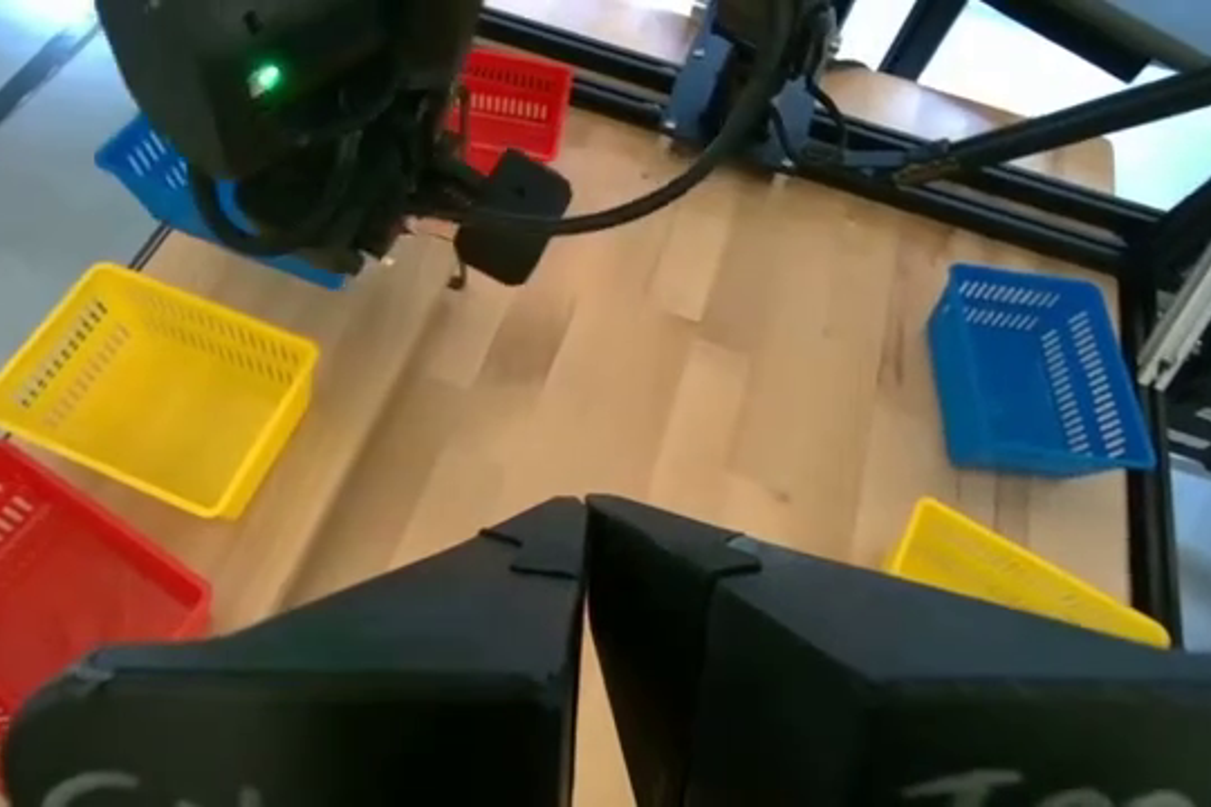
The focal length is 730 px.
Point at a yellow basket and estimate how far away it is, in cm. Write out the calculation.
Location: (155, 384)
Opposite edges: (110, 474), (189, 294)
Size in the image = sqrt((189 - 110)^2 + (474 - 294)^2) = 197 px
True size: about 11.7 cm
Depth = focal length * true size / size in the image = 730 * 11.7 / 197 = 43.4 cm
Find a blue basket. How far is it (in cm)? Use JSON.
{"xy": [1041, 415], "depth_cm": 54.8}
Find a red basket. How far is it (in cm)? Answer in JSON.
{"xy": [10, 579], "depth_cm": 39.7}
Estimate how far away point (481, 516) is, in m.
0.487
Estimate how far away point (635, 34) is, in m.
0.738
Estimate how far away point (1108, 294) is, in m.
0.621
